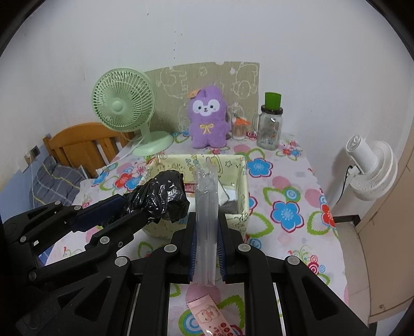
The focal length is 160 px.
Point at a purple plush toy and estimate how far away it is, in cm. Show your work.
Position in the image: (207, 119)
Edge pixels: (189, 118), (226, 116)
Apparent span = √((226 - 189)² + (118 - 116)²) = 37 px
Physical span ≈ 12.4 cm
Depth = focal length × physical span / apparent span = 160 × 12.4 / 37 = 53.6 cm
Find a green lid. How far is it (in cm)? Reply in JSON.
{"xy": [272, 101], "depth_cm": 40.2}
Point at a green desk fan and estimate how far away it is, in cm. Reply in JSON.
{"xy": [124, 106], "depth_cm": 37.7}
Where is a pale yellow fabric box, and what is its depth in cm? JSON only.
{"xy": [243, 181], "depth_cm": 26.5}
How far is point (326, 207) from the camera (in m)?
0.305
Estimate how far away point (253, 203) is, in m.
0.345
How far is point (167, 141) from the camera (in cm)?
57.7
